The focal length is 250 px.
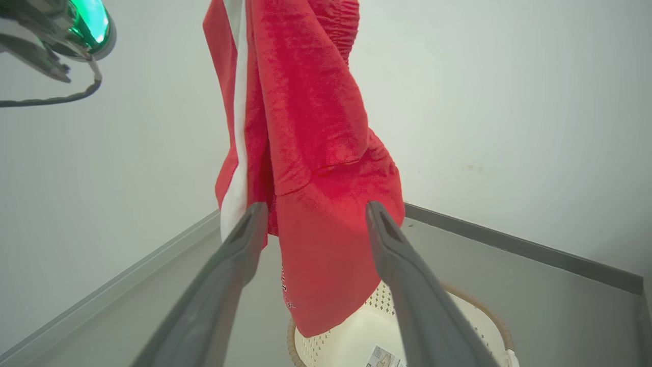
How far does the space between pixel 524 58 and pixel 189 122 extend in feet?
2.46

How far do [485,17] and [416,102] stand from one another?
195mm

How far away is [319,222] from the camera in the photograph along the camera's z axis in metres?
0.15

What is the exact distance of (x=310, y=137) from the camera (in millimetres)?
142

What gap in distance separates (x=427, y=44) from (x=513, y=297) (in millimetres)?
575

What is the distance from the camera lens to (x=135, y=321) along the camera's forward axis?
1.803 feet

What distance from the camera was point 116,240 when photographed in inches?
23.33

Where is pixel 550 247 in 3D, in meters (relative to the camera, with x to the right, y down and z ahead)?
(0.504, 0.101, 0.544)

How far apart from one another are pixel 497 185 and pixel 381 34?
1.401 ft

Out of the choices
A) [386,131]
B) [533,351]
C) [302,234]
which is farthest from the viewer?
[386,131]

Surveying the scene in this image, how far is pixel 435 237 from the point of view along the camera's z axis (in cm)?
72.6

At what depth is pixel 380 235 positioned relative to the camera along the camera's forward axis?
9.1 cm

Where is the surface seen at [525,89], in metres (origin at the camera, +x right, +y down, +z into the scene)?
(0.360, -0.205, 0.438)

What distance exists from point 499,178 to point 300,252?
1.840ft

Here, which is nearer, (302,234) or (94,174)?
(302,234)

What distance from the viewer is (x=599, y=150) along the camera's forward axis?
40.9 centimetres

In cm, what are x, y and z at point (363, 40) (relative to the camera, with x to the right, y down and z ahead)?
(8.7, -38.4, 58.1)

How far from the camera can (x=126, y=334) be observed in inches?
20.64

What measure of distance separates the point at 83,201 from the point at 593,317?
1.09 meters

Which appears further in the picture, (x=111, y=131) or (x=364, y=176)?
(x=111, y=131)

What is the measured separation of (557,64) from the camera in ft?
1.29

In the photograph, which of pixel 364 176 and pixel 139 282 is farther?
pixel 139 282

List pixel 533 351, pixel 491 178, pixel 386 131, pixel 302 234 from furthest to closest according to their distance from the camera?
pixel 386 131 → pixel 491 178 → pixel 533 351 → pixel 302 234
